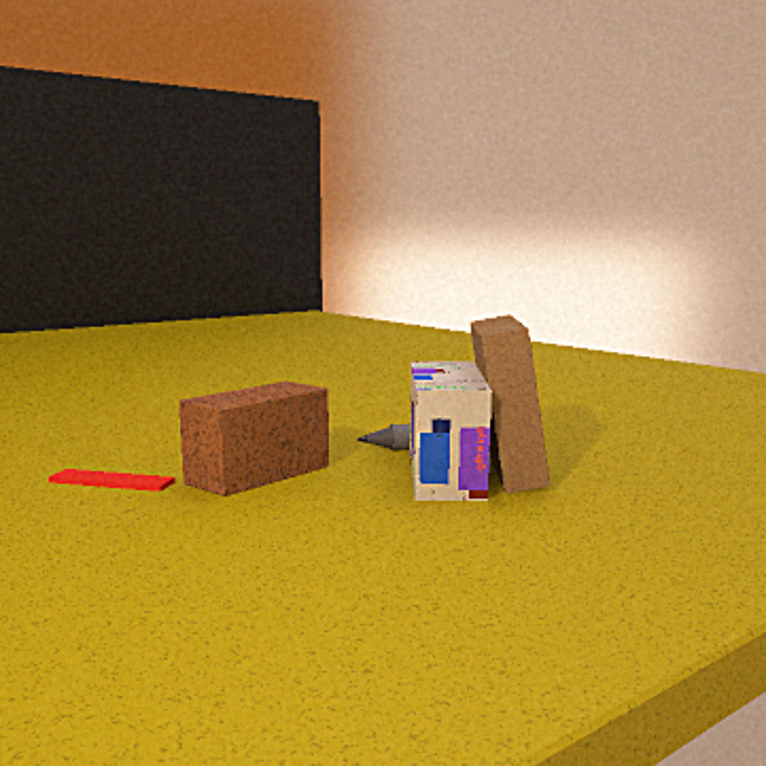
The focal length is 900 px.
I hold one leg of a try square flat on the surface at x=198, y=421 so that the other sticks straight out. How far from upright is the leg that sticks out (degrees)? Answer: 90 degrees.
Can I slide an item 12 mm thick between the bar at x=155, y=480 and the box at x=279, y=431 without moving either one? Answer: No.
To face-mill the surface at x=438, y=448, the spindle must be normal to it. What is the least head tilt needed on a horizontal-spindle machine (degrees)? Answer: 0 degrees.
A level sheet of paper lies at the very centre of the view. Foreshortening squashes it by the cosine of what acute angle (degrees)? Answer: 80 degrees.
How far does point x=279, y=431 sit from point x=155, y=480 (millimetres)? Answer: 70 mm.
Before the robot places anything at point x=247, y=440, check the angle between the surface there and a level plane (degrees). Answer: 90 degrees.
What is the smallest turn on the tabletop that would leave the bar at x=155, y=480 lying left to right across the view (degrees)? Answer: 14 degrees.
